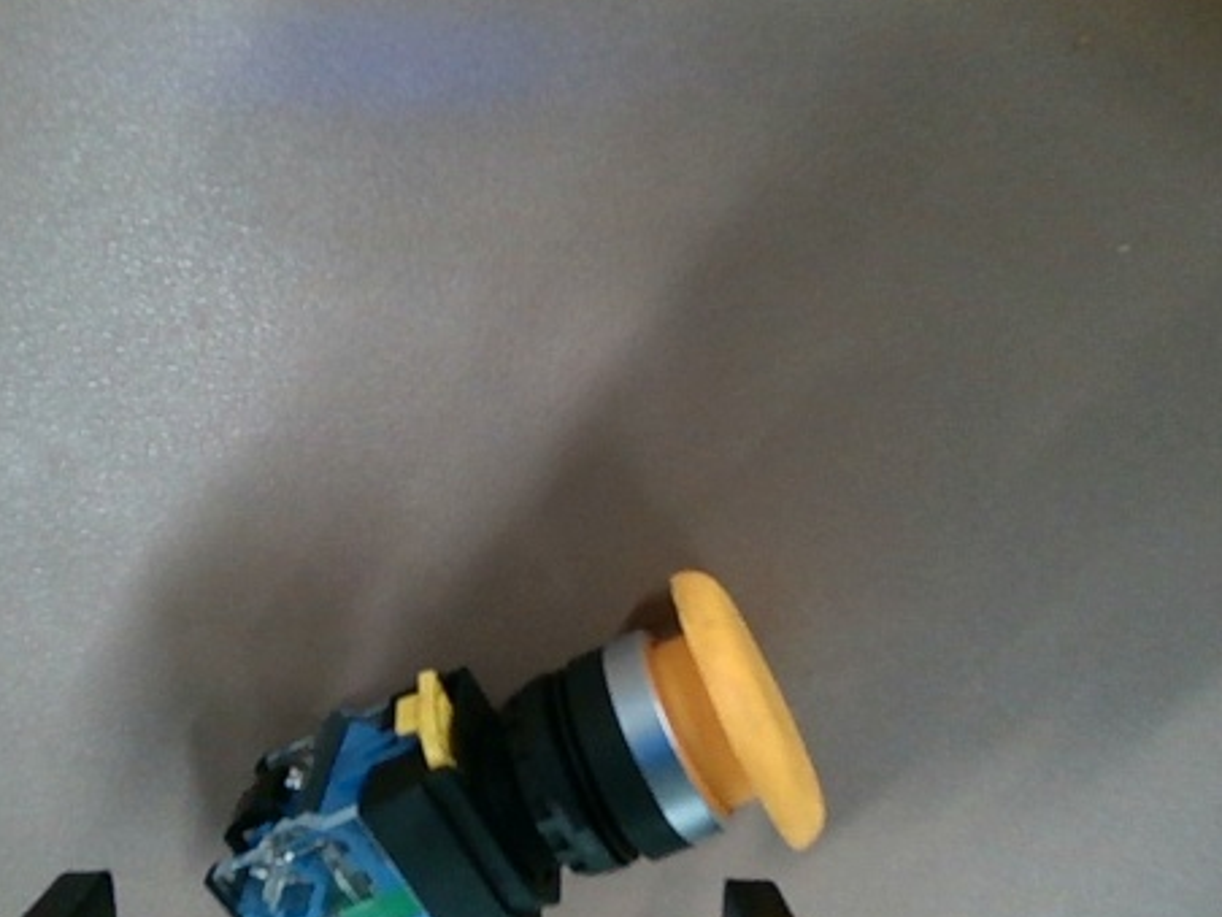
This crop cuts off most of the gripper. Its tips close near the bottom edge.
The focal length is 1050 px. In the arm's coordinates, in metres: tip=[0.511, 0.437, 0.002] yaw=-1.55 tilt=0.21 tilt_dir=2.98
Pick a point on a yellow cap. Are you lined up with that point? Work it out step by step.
Yellow cap: pixel (742, 745)
Going straight down, the gripper lands at: (429, 907)
Error right in the picture ≈ 0.041 m
Error up in the picture ≈ 0.043 m
Picture right, in the arm's axes = (cos(yaw), sin(yaw)) = (cos(-1.55), sin(-1.55)) = (0.021, -1.000)
Picture up, in the arm's axes = (-sin(yaw), cos(yaw)) = (1.000, 0.021)
Move = error right × picture right + error up × picture up = 0.041 × (0.021, -1.000) + 0.043 × (1.000, 0.021) = (0.044, -0.040) m
Goal = tip + move = (0.511, 0.437) + (0.044, -0.040) = (0.555, 0.397) m
Distance to move = √(0.044² + (-0.040)²) = 0.059 m
Lined up (within 0.02 m)? 0.059 ≥ 0.02, so no
